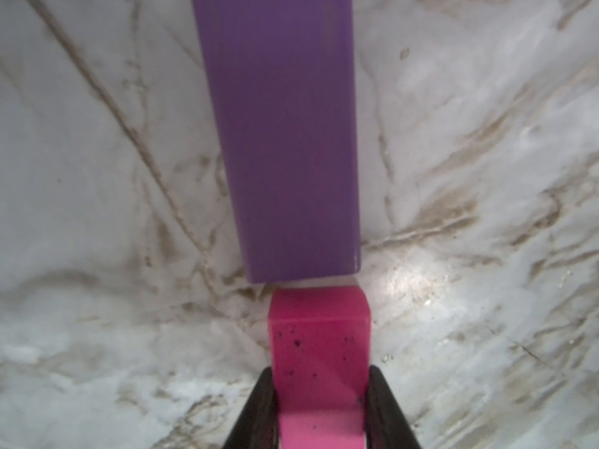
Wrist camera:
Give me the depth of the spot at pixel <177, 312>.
91 millimeters

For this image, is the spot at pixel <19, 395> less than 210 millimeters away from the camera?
yep

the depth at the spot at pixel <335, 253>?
66 millimeters

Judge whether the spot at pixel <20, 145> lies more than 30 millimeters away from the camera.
yep

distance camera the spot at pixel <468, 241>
80 millimeters

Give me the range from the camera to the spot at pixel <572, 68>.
63 millimeters

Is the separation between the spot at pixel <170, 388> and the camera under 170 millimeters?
yep

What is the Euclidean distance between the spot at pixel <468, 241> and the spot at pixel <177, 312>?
95 millimeters

